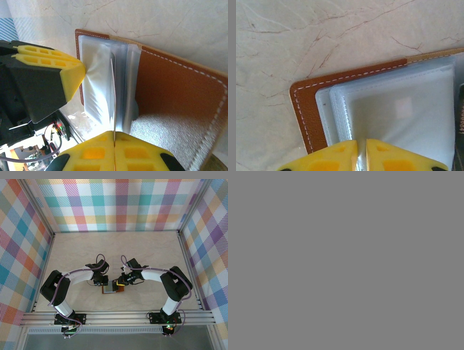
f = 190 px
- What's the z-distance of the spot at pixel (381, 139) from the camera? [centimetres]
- The depth of the spot at pixel (381, 139) is 9cm.
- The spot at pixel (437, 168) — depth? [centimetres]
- From where the picture was taken, the spot at pixel (437, 168) is about 6cm away.
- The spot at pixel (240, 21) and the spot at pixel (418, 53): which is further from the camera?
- As for the spot at pixel (240, 21) and the spot at pixel (418, 53), the farther away is the spot at pixel (418, 53).
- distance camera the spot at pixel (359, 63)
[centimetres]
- The distance from the camera to the spot at pixel (359, 63) comes out to 9cm.
